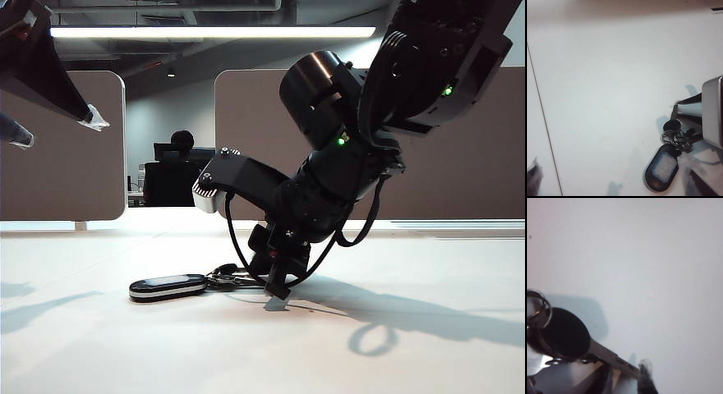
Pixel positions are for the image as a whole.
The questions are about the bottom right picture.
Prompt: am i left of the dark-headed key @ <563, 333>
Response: no

